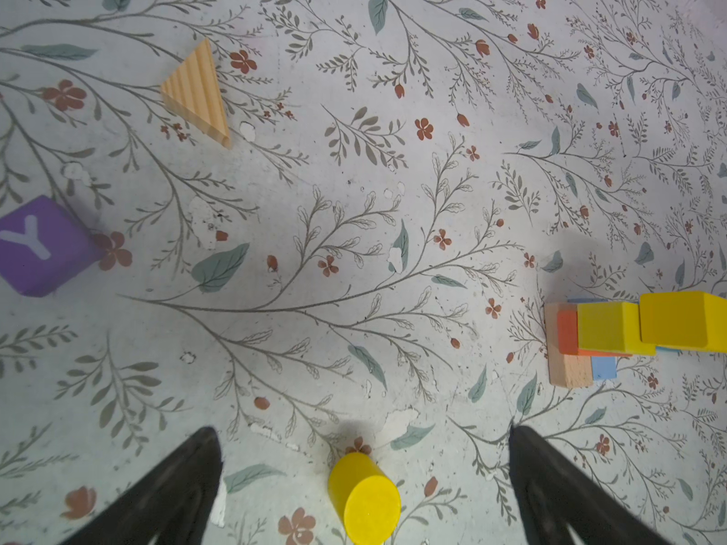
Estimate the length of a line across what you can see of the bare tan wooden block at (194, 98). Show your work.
Real size: about 3.0 cm
Edges: (164, 105), (220, 93)
Size in the image = sqrt((220 - 164)^2 + (105 - 93)^2) = 57 px
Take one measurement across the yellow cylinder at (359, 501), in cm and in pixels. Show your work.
Real size: about 3.0 cm
Edges: (336, 512), (394, 485)
Size in the image = sqrt((394 - 336)^2 + (512 - 485)^2) = 64 px
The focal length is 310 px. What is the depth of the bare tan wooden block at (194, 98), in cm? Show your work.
Distance = focal length * real size / size in the image = 310 * 3.0 / 57 = 16.3 cm
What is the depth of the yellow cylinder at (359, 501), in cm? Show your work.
Distance = focal length * real size / size in the image = 310 * 3.0 / 64 = 14.5 cm
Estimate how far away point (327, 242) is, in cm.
19.1
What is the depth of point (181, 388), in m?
0.154
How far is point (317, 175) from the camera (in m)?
0.195
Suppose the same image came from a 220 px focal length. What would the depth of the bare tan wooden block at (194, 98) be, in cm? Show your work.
Distance = focal length * real size / size in the image = 220 * 3.0 / 57 = 11.6 cm
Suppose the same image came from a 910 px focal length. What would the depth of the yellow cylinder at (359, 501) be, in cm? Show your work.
Distance = focal length * real size / size in the image = 910 * 3.0 / 64 = 42.7 cm
